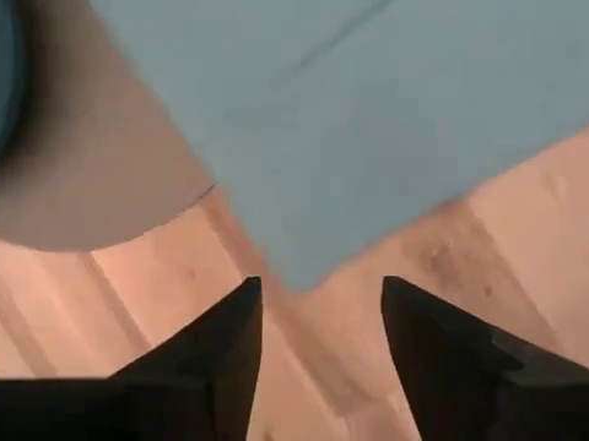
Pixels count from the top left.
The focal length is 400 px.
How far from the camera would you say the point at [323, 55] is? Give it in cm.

22.1

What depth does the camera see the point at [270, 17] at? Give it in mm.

224

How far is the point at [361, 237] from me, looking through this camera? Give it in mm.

231

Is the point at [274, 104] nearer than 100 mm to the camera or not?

no

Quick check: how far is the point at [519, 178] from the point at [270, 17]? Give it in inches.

6.3

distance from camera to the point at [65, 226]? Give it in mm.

272

